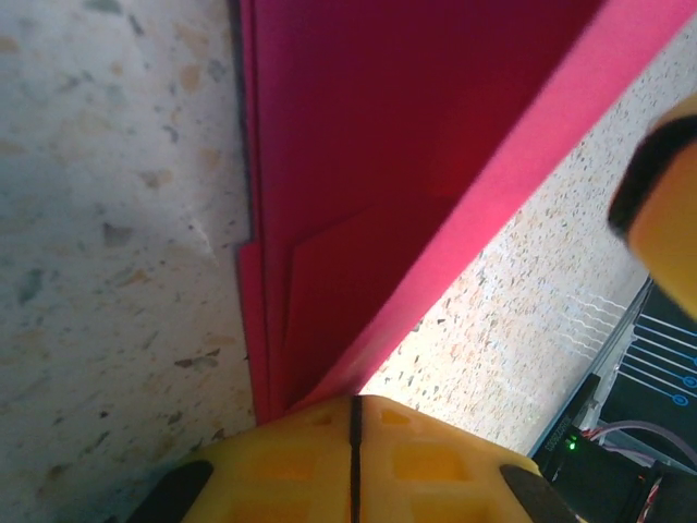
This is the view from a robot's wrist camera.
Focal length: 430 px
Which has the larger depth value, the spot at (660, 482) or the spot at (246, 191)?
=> spot at (660, 482)
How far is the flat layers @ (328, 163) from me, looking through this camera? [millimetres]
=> 53
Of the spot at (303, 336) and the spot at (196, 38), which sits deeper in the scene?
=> spot at (303, 336)
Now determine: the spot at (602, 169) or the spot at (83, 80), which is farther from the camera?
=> spot at (602, 169)
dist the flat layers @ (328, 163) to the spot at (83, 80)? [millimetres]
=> 26
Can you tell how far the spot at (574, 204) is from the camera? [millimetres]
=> 167
